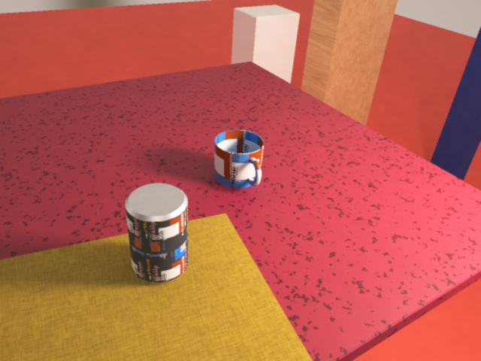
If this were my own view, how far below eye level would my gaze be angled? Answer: 34 degrees
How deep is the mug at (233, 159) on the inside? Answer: 67 mm
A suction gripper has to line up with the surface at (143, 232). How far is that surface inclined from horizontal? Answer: 90 degrees
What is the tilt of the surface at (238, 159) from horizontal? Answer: 89 degrees
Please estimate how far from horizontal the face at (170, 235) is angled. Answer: 90 degrees
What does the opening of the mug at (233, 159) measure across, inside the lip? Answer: 82 mm
